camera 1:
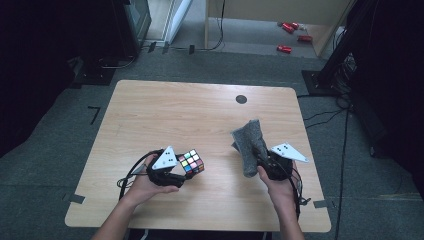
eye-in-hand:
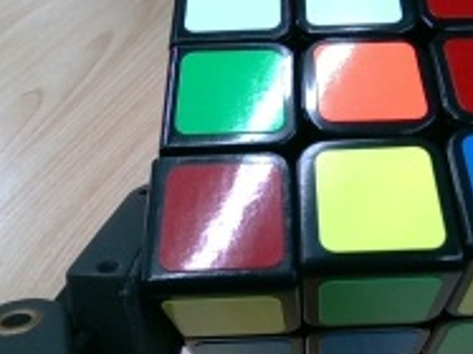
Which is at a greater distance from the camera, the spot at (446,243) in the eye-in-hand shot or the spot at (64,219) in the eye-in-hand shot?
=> spot at (64,219) in the eye-in-hand shot
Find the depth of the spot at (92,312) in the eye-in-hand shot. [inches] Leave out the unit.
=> 2.9
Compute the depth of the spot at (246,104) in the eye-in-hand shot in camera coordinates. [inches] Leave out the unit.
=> 2.9
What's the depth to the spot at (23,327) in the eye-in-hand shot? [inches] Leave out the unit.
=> 2.8
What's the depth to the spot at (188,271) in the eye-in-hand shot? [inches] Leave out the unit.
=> 2.6
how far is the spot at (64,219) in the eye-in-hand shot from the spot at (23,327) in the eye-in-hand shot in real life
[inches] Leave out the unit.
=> 5.9
